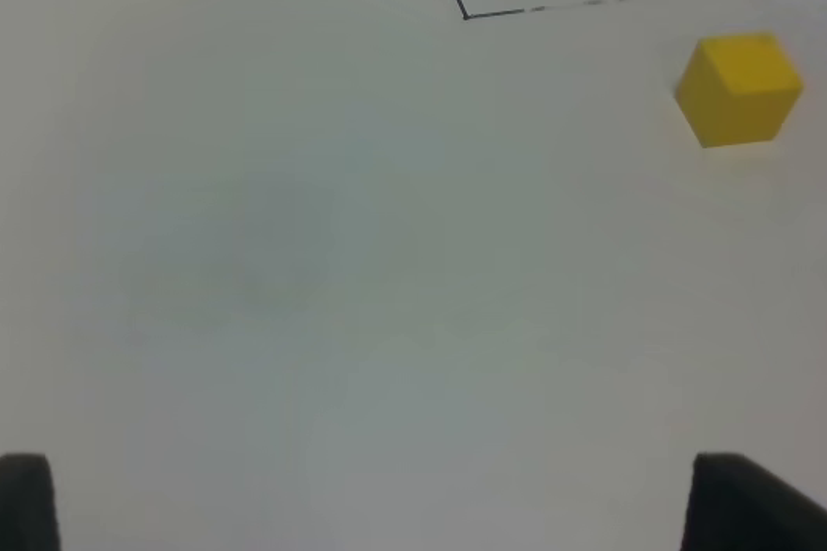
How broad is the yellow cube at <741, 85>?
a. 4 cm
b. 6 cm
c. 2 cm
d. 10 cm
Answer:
b
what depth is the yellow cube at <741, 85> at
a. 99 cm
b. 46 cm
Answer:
b
